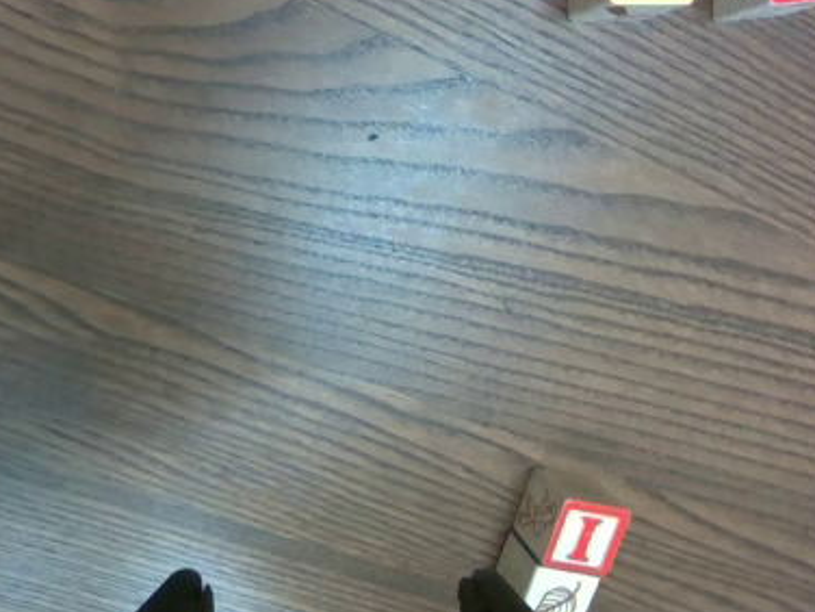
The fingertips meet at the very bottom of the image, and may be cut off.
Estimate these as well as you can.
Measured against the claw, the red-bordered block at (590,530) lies right.
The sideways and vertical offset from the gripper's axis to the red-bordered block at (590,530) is 10 cm to the right and 11 cm down.
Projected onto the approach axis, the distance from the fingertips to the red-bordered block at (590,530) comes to 15 cm.
